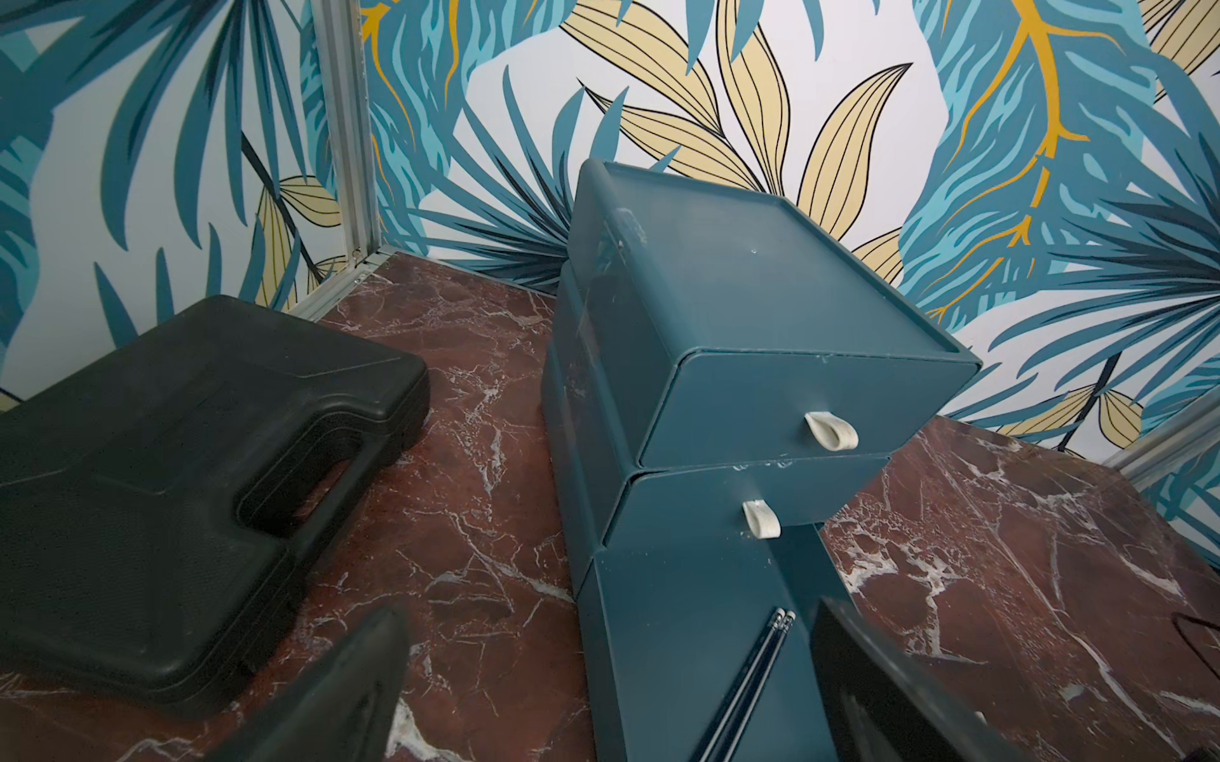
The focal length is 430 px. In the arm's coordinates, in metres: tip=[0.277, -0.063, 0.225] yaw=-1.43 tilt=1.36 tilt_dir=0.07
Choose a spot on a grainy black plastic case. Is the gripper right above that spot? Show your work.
Grainy black plastic case: pixel (165, 461)
Spot straight below the gripper: below the picture
Error right in the picture ≈ -0.216 m
Error up in the picture ≈ 0.120 m
Picture right, in the arm's axes = (cos(yaw), sin(yaw)) = (cos(-1.43), sin(-1.43)) = (0.140, -0.990)
Picture up, in the arm's axes = (-sin(yaw), cos(yaw)) = (0.990, 0.140)
Move = error right * picture right + error up * picture up = -0.216 * (0.140, -0.990) + 0.120 * (0.990, 0.140) = (0.089, 0.231) m
New position = tip + move = (0.277, -0.063) + (0.089, 0.231) = (0.366, 0.168) m
Length of the move = sqrt(0.089^2 + 0.231^2) = 0.248 m
Lined up (within 0.02 m)? 0.248 >= 0.02, so no
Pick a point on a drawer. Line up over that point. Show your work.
Drawer: pixel (759, 297)
Spot straight below the gripper: below the picture
Error right in the picture ≈ 0.077 m
Error up in the picture ≈ 0.151 m
Picture right, in the arm's axes = (cos(yaw), sin(yaw)) = (cos(-1.43), sin(-1.43)) = (0.140, -0.990)
Picture up, in the arm's axes = (-sin(yaw), cos(yaw)) = (0.990, 0.140)
Move = error right * picture right + error up * picture up = 0.077 * (0.140, -0.990) + 0.151 * (0.990, 0.140) = (0.160, -0.055) m
New position = tip + move = (0.277, -0.063) + (0.160, -0.055) = (0.437, -0.118) m
Length of the move = sqrt(0.160^2 + (-0.055)^2) = 0.169 m
Lined up before moving (within 0.02 m)? 0.169 >= 0.02, so no
